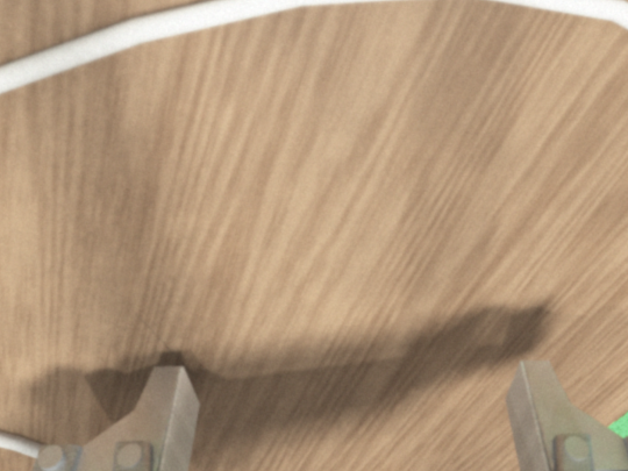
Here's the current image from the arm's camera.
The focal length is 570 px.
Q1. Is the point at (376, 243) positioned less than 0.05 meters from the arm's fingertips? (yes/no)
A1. Yes.

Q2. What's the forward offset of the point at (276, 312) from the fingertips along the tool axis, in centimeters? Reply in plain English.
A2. Measured along the approach axis, the fingertips are short of the point at (276, 312) by 1.0 centimeters.

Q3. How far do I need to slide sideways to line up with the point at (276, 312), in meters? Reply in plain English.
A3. Laterally, the point at (276, 312) lies away from the gripper tips by 0.017 meters to the left.

